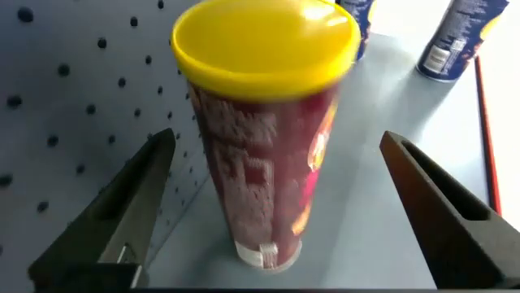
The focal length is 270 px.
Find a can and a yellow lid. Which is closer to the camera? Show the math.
Can: at (472, 15), depth ≈ 34.0 cm
Yellow lid: at (264, 50), depth ≈ 9.4 cm
Compare the depths: 9.4 < 34.0
Answer: yellow lid
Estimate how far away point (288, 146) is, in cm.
11.2
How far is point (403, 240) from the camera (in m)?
0.257
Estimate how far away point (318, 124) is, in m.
0.111
